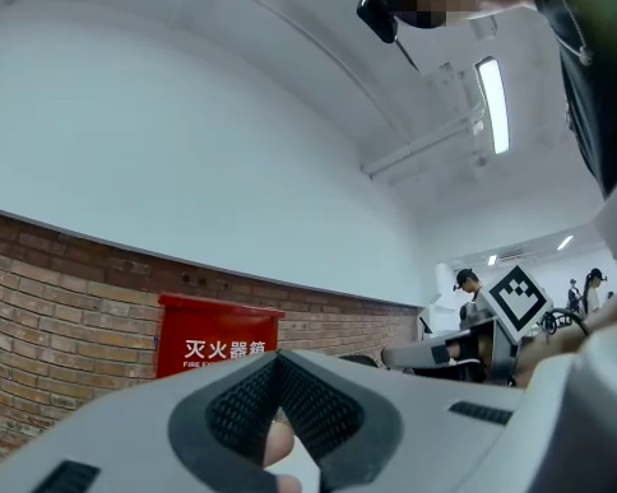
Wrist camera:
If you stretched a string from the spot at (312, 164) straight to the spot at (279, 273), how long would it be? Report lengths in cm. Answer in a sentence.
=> The spot at (279, 273) lies at a distance from the spot at (312, 164) of about 88.6cm.
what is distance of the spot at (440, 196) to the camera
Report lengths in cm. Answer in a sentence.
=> The distance between the lens and the spot at (440, 196) is 316.0cm.
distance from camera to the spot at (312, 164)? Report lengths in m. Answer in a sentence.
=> Seen from the camera, the spot at (312, 164) lies at a depth of 1.386m.
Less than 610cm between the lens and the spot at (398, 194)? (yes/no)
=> Yes.
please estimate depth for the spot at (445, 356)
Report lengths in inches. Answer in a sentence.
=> Along the camera's viewing axis, the spot at (445, 356) is 5.9in out.
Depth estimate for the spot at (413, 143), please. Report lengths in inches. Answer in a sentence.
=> The distance between the lens and the spot at (413, 143) is 71.2in.
